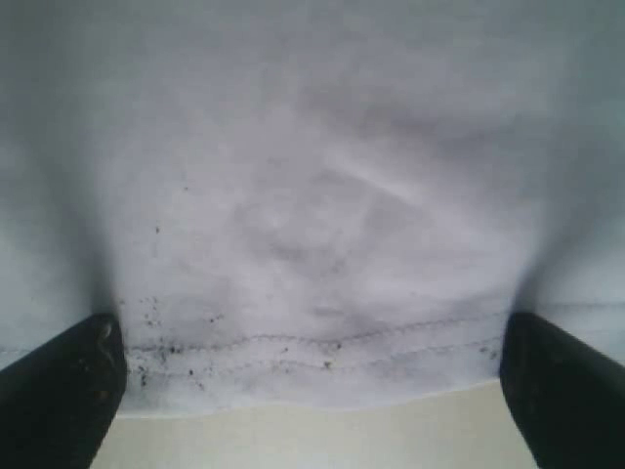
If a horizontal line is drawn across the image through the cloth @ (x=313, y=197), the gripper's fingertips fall below it.
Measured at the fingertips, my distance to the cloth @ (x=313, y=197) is 3.9 centimeters.
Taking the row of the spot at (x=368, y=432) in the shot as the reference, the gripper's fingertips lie above it.
